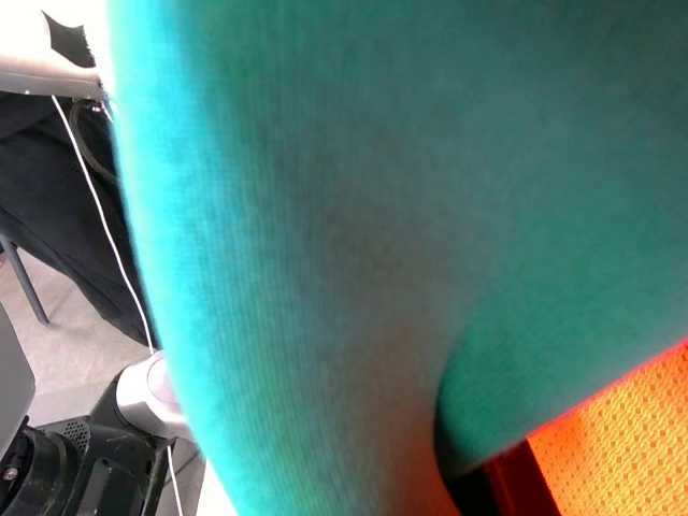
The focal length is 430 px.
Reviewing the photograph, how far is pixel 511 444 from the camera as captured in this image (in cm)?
6.2

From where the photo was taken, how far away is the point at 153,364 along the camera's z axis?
0.401 metres

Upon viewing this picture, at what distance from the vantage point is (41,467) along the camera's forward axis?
0.303 m

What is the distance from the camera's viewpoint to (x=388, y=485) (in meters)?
0.057

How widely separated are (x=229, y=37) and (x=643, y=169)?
52 mm

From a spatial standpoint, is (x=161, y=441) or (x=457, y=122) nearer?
(x=457, y=122)

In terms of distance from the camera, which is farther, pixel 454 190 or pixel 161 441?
pixel 161 441

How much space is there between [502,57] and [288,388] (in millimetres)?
47

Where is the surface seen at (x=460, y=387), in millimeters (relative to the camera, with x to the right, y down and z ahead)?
(17, 19, 61)

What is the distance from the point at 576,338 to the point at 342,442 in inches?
1.38

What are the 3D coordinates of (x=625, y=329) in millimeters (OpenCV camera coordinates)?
(40, 10, 58)

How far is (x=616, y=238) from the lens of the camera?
2.17 inches

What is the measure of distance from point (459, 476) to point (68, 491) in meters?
0.362

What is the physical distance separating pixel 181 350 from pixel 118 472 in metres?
0.385

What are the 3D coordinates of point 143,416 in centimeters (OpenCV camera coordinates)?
(-18.3, 14.9, 39.6)

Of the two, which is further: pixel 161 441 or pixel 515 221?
pixel 161 441

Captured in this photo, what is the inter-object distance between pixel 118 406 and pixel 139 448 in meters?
0.044

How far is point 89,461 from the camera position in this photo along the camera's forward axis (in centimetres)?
33.6

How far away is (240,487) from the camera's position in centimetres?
5.5

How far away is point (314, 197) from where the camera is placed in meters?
0.049

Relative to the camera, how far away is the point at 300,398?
53 mm
